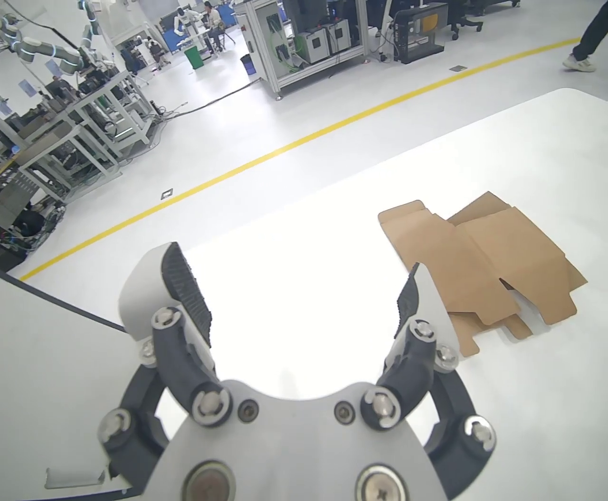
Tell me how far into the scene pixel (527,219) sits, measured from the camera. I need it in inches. 9.8 inches
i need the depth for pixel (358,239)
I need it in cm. 37.0 centimetres
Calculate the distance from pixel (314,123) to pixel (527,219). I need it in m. 2.083 metres
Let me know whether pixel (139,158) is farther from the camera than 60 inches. yes
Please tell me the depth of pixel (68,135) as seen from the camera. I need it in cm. 243.4 centimetres
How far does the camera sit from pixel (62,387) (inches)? 16.0 inches
